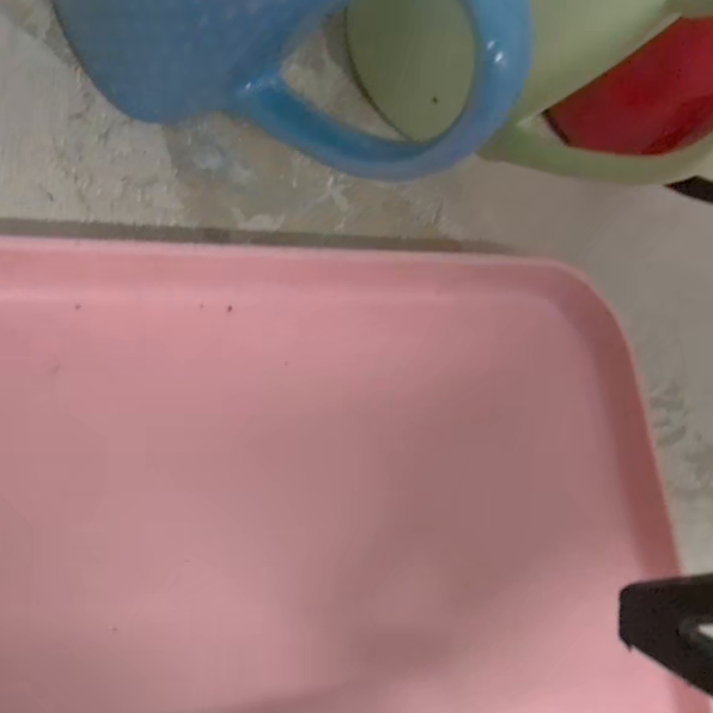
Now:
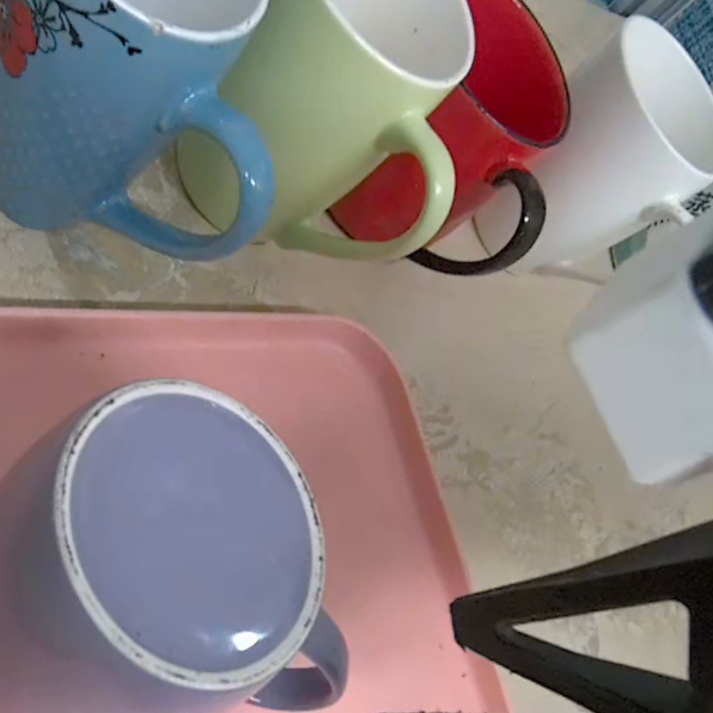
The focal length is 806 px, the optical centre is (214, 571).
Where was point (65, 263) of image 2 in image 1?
[186, 173]
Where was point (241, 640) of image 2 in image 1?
moved
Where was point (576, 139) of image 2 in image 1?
out of view
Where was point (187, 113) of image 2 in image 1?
out of view
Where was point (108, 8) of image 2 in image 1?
out of view
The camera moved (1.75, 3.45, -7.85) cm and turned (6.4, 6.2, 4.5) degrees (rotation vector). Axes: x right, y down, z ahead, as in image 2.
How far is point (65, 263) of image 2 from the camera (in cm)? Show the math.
Match in image 1: (186, 173)
Lens distortion: small, but non-square pixels can throw off triangulation
Estimated depth ≈ 30.4 cm
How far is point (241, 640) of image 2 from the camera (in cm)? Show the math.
Match in image 1: it moved, so can't triangulate
Estimated depth ≈ 18.5 cm
